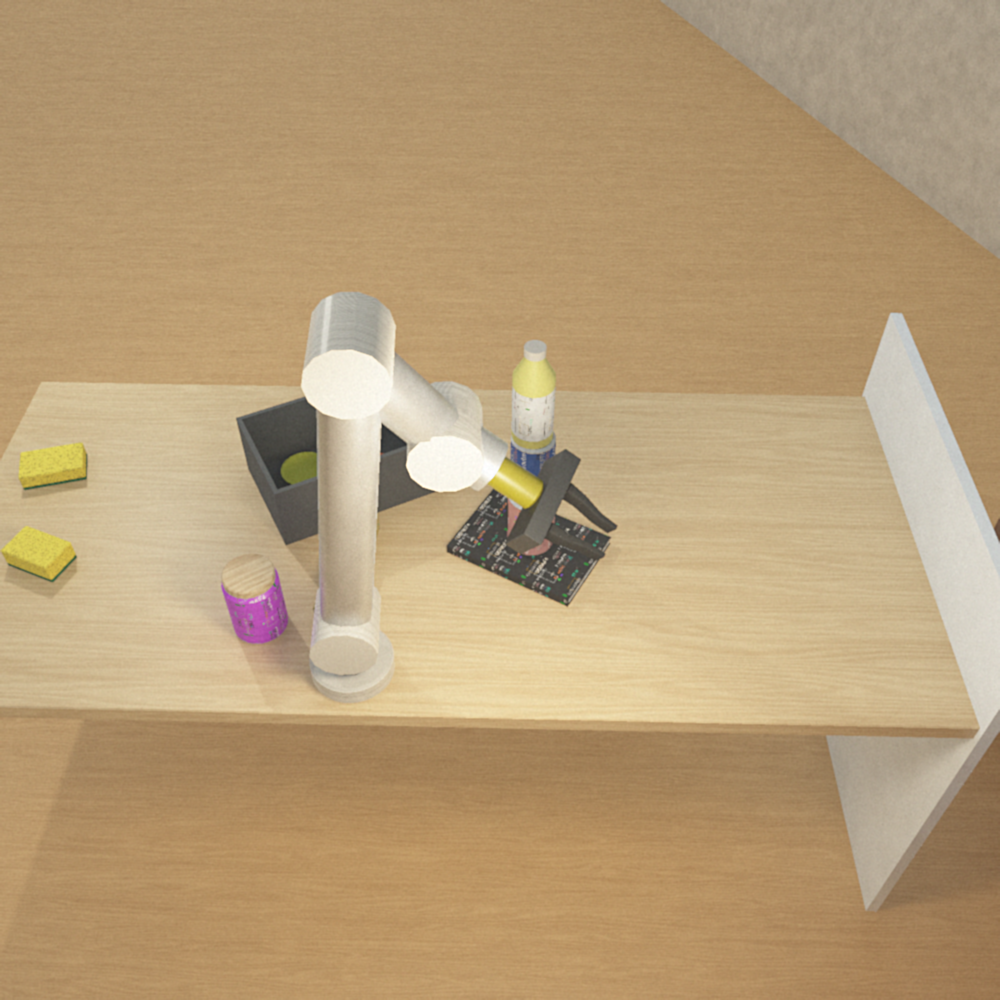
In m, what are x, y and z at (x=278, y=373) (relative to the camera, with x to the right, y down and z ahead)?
(-0.640, -0.365, 2.931)

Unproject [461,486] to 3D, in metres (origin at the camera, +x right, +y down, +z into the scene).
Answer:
(-0.047, -0.017, 1.241)

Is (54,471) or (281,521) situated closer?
(281,521)

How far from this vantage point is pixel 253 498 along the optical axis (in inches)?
68.08

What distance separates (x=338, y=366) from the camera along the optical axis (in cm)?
102.2

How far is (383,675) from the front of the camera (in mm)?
1443

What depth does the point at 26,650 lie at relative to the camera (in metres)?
1.510

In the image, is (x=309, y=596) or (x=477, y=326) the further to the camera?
(x=477, y=326)

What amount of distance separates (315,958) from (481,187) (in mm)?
2708

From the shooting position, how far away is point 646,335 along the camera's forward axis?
3.064 meters

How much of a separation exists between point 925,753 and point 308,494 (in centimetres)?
106.1

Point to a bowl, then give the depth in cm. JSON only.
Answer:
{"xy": [300, 467], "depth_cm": 177.2}

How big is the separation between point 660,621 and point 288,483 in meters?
0.677

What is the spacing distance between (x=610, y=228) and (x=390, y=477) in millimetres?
2099

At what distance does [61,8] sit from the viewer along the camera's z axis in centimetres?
480.8

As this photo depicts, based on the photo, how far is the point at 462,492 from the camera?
68.55 inches

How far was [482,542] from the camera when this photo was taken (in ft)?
5.383

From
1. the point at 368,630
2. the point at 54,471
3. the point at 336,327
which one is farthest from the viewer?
the point at 54,471

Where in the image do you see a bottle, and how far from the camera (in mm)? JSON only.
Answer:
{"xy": [533, 398], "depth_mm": 1386}
